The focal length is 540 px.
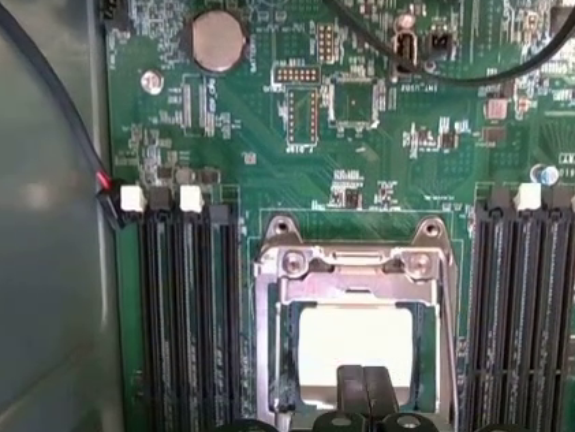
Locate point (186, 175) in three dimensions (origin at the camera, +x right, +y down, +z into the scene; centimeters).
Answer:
(-3.7, -1.5, 20.0)

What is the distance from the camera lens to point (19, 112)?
14.9 cm

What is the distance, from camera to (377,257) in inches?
7.67

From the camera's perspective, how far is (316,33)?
19.2 cm

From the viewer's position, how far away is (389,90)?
0.192m

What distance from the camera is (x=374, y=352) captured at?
0.647 feet

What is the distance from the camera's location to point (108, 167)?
205 mm

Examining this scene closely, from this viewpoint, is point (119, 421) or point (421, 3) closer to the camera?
point (421, 3)

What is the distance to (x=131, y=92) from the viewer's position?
20.0cm

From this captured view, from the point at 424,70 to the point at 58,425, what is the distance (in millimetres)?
162

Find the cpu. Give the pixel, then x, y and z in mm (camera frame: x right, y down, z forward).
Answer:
(355, 341), at (25, 46, 197)

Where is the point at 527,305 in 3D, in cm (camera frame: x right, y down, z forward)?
(8.9, 3.3, 19.3)

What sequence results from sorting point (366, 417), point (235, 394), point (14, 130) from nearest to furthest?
1. point (366, 417)
2. point (14, 130)
3. point (235, 394)

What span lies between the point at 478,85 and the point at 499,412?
0.123 meters

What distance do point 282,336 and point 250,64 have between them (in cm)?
10.0

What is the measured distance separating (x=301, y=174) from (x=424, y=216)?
0.048 m

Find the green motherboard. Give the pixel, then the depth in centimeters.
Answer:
(432,144), 19.3 centimeters

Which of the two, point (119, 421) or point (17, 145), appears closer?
point (17, 145)

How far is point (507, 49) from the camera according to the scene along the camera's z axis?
0.187 m
